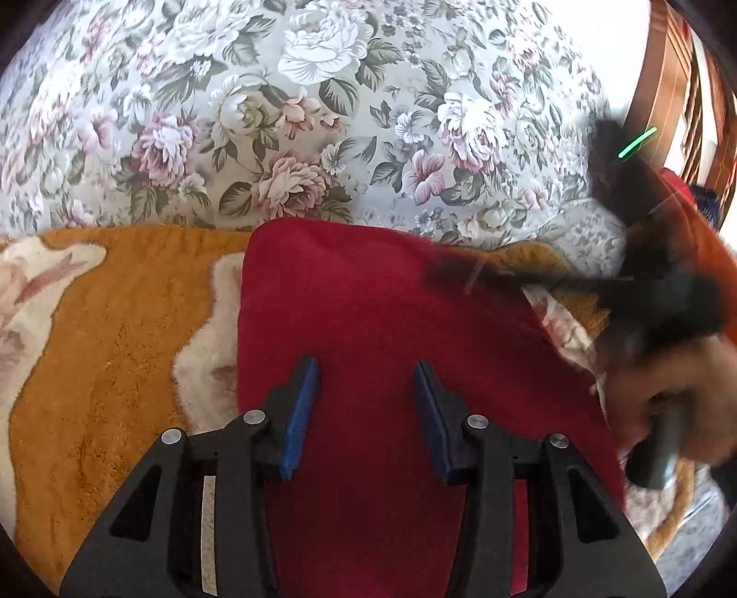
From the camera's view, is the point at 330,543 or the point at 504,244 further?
the point at 504,244

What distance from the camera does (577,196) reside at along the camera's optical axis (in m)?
0.388

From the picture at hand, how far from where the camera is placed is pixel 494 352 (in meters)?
0.137

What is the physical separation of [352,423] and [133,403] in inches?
4.90

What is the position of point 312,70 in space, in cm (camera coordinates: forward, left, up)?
(23.5, 5.8, 25.8)

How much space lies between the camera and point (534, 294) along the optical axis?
30.1 cm

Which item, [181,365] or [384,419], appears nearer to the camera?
[384,419]

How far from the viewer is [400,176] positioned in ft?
1.006

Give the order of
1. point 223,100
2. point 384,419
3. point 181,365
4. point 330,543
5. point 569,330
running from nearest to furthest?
point 330,543 < point 384,419 < point 181,365 < point 223,100 < point 569,330

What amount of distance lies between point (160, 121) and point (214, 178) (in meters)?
0.101

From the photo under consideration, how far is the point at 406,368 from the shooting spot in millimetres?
125

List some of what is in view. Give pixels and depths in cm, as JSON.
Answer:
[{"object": "small dark red garment", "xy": [368, 323], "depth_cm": 13.9}, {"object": "floral cover", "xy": [323, 115], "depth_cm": 25.6}]

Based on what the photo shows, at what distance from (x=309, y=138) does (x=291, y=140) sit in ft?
0.063

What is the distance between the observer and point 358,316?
14.1 cm

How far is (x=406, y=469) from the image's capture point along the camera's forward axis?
0.093 metres

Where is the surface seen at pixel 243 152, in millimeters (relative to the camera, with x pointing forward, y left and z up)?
(244, 125, 154)

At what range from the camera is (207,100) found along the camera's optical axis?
0.207 meters

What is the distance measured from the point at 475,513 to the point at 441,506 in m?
0.048
